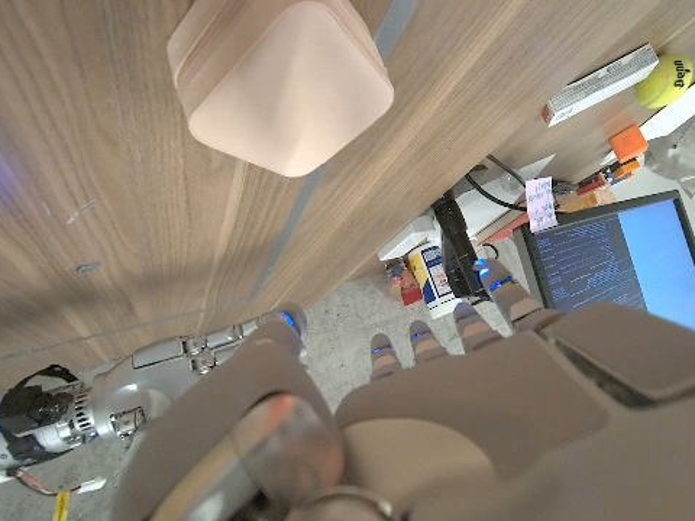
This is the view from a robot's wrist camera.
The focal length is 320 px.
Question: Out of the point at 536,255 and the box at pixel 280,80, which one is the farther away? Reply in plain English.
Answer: Given the point at 536,255 and the box at pixel 280,80, the farther one from the lens is the point at 536,255.

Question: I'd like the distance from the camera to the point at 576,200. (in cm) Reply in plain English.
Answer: The camera sees the point at 576,200 at a depth of 126.1 cm.

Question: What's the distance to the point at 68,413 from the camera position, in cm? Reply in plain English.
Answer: The point at 68,413 is at a depth of 36.9 cm.

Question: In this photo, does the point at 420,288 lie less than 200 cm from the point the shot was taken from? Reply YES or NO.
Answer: YES

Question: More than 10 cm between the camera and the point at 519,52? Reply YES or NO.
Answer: YES

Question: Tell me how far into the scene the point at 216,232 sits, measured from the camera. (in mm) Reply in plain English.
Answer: From where the picture was taken, the point at 216,232 is about 395 mm away.

